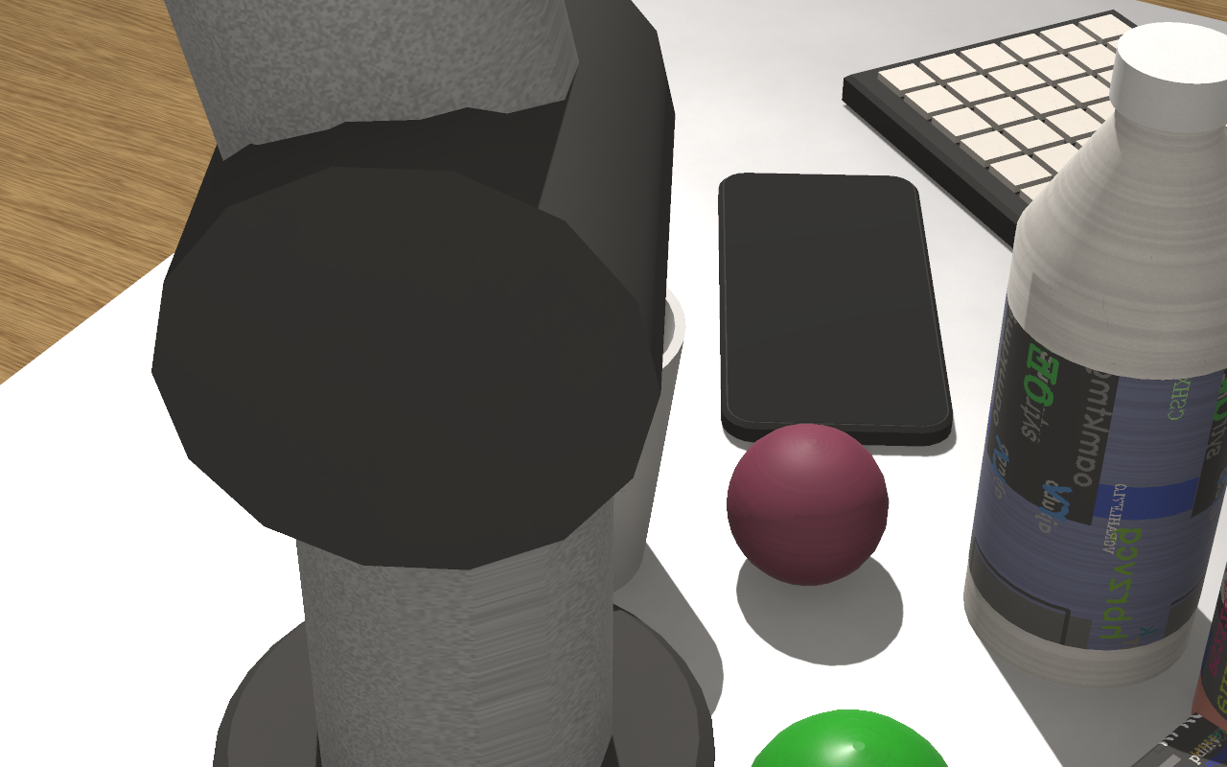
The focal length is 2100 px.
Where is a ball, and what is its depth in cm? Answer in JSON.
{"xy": [807, 504], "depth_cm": 57.7}
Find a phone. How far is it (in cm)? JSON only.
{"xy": [828, 310], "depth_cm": 70.2}
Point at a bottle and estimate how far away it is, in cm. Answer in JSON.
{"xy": [1113, 384], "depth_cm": 51.2}
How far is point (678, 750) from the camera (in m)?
0.509
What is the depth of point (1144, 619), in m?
0.560
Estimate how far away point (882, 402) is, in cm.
66.2
